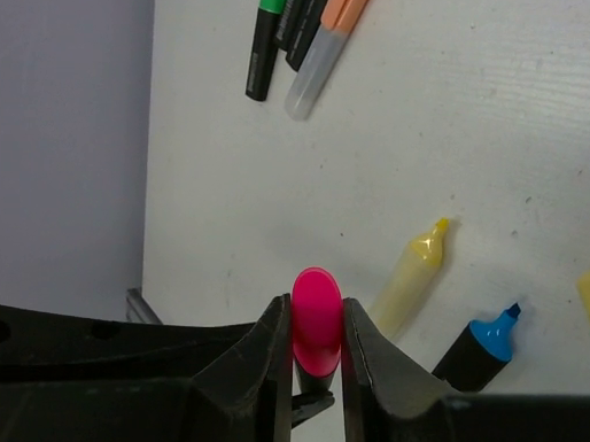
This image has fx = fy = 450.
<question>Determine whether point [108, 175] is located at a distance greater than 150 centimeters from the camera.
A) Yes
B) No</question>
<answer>B</answer>
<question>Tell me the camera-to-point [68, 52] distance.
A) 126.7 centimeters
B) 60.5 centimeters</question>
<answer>B</answer>
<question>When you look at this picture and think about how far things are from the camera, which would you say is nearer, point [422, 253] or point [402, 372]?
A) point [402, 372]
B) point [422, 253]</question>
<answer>A</answer>
